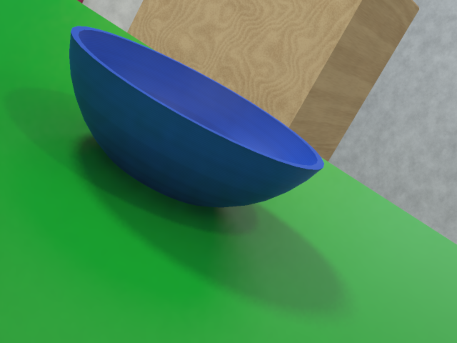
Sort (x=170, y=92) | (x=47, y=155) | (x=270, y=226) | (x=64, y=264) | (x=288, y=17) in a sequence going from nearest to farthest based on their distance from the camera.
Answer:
(x=64, y=264) < (x=47, y=155) < (x=270, y=226) < (x=170, y=92) < (x=288, y=17)

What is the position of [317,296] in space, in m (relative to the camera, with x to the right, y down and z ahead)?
(0.031, 0.044, 0.257)

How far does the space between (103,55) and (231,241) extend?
0.332 feet

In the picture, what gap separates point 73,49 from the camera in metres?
0.260

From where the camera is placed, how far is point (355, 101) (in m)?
1.632

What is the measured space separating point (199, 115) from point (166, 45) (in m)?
1.169

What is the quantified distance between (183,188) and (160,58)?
0.309 feet

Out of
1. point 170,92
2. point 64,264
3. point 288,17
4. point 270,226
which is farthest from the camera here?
point 288,17

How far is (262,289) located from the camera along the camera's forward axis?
0.777ft

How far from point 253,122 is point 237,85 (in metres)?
1.087

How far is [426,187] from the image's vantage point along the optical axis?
3.604 m

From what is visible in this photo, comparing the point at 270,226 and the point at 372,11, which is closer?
the point at 270,226

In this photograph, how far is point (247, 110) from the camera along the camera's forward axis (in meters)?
0.335

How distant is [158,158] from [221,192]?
26 mm

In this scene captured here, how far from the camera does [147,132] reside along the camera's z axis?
241 millimetres

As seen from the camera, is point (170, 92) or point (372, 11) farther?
point (372, 11)

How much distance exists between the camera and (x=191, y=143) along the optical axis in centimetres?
23.8

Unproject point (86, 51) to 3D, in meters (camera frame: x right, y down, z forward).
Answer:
(-0.049, -0.041, 0.249)

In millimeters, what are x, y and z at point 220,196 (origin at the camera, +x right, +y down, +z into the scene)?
(-3, 9, 261)

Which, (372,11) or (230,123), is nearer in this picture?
(230,123)

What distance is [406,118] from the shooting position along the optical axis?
147.55 inches

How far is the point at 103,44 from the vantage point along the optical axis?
1.001ft

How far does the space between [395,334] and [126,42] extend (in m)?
0.165
